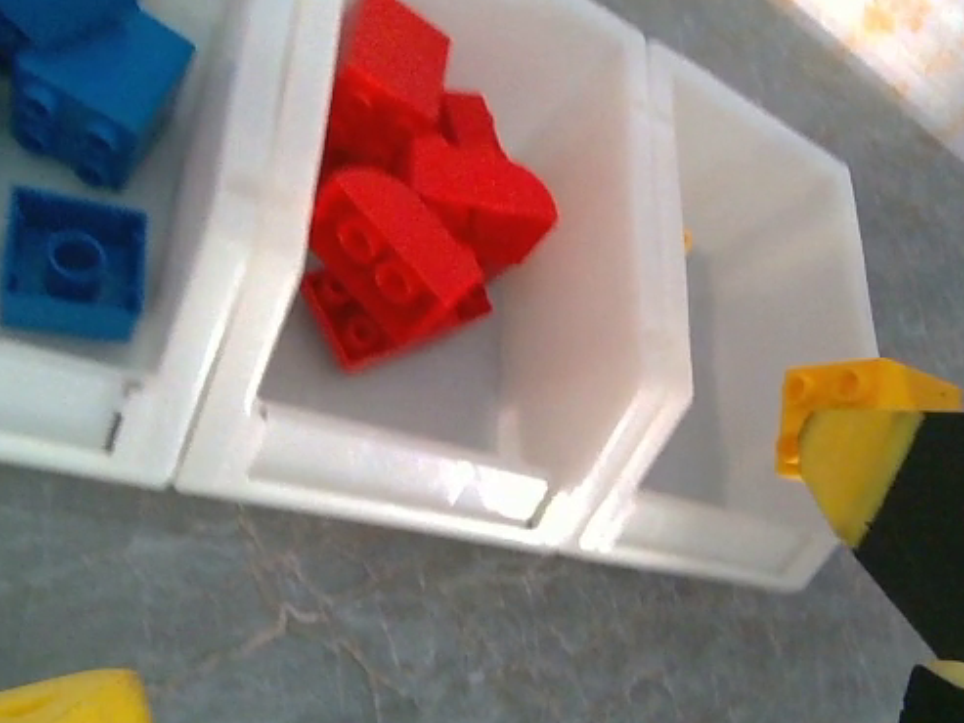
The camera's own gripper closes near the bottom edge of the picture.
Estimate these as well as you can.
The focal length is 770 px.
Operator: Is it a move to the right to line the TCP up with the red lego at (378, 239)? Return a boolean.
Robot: false
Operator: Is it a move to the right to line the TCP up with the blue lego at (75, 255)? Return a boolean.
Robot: false
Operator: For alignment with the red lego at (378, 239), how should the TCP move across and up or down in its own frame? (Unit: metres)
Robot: The gripper should go 0.041 m to the left and 0.023 m up.
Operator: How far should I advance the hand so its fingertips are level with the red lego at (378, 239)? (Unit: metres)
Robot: 0.151 m ahead.
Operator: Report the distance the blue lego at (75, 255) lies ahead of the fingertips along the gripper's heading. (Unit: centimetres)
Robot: Still 13.0 cm.
